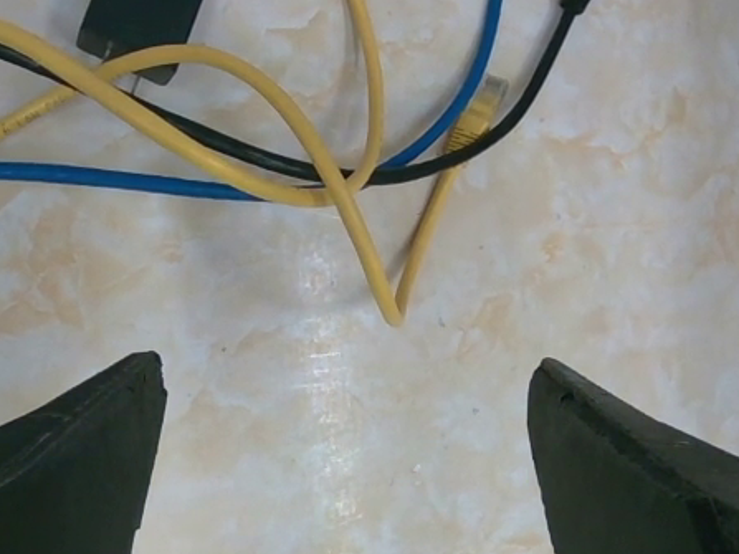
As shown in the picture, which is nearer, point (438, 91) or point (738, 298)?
point (438, 91)

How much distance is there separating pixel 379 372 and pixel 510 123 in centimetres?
12.7

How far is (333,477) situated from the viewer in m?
0.306

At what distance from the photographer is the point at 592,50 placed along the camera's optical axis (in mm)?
366

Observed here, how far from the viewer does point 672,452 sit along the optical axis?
0.310 feet

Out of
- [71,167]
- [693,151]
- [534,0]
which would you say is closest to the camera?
[71,167]

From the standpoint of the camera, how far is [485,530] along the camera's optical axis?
13.41 inches

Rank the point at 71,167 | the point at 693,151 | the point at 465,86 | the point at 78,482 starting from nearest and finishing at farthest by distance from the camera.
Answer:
the point at 78,482
the point at 71,167
the point at 465,86
the point at 693,151

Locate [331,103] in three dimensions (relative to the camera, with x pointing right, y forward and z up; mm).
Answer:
(-17, 304, 73)

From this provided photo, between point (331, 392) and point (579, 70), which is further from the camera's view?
point (579, 70)

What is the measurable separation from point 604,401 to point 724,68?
361 mm

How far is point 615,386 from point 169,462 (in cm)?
22.9

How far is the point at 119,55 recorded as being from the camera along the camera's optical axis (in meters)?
0.248

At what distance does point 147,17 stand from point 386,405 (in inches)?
7.25

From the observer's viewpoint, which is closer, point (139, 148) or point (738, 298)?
point (139, 148)

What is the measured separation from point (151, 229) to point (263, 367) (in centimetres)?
7.2

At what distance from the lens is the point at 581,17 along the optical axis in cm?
36.2

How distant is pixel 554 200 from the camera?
0.356 m

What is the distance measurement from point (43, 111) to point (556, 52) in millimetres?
230

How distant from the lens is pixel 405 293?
0.310 metres

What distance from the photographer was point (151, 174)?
0.262m

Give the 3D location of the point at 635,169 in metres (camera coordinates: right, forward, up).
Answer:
(0.138, 0.379, 0.056)

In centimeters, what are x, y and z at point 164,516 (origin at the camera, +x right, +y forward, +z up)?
(-8.0, 27.5, -9.4)
